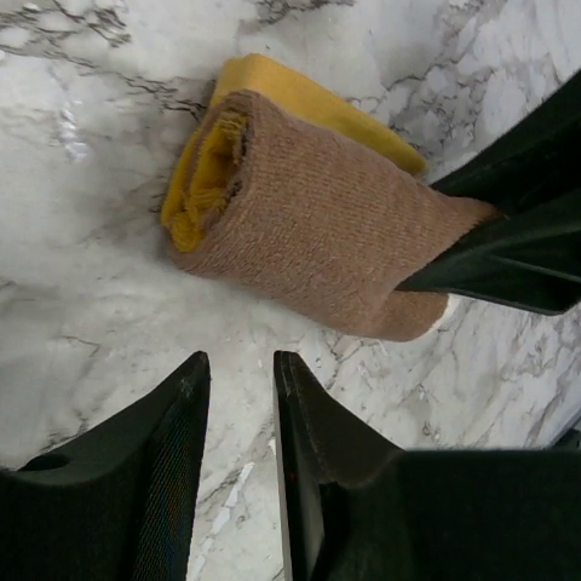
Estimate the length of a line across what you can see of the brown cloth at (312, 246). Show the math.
True size ≈ 6.0 cm
Edge pixels: (284, 304), (361, 145)
Size in the image = √((361 - 284)² + (304 - 145)²) = 177 px
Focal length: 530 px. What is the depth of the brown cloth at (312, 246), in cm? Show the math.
Distance = focal length · true size / size in the image = 530 · 6.0 / 177 = 18.0 cm
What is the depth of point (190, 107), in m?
0.191
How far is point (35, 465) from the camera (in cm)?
7.4
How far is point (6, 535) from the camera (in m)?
0.041
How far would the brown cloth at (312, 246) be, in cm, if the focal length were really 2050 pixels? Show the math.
Distance = focal length · true size / size in the image = 2050 · 6.0 / 177 = 69.5 cm
